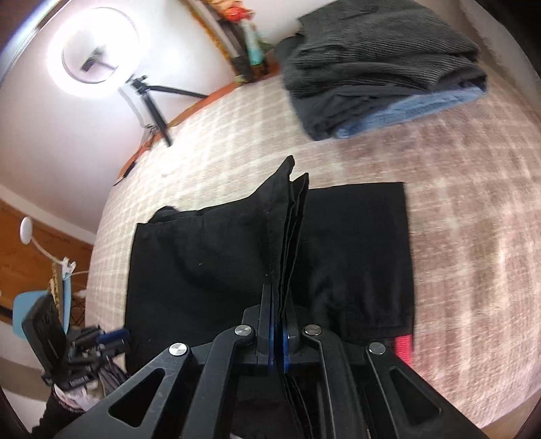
Give me the range from the camera to the surface at <374, 73>. I need it in inches. Round it. About 5 inches
What's the range from the camera to the surface at <200, 191>, in inches? Round it. About 11 inches
How far apart, point to point, are the surface at <200, 191> and the surface at <334, 165>, in inches? Round it. About 7 inches
the depth at the surface at <367, 69>, in inches? Round it. About 5 inches
I'd like to know which is nearer the camera: the surface at <372, 113> or the surface at <180, 192>. The surface at <372, 113>
Next, the distance between the surface at <374, 73> and the surface at <414, 107>. I need it in inches. Round it. About 3 inches
Compute the depth of the surface at <414, 107> in camera coordinates. I need it in inches. Round it. About 6 inches
What's the z-distance of the surface at <334, 165> from the camera, in inches? Round it. About 8 inches
